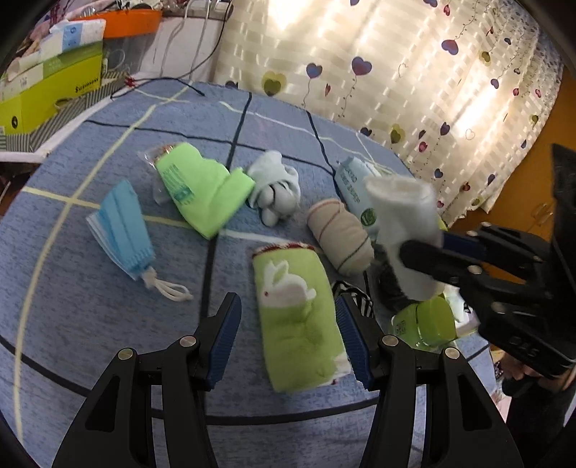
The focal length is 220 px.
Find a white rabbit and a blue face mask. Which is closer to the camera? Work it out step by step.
White rabbit: at (284, 289), depth ≈ 15.7 cm
Blue face mask: at (118, 228), depth ≈ 12.6 cm
Comparison: 12.6 < 15.7
Closer: blue face mask
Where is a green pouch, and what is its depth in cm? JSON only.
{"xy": [305, 355], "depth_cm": 12.9}
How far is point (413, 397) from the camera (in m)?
0.045
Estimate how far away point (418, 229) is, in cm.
10.5
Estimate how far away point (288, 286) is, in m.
0.158
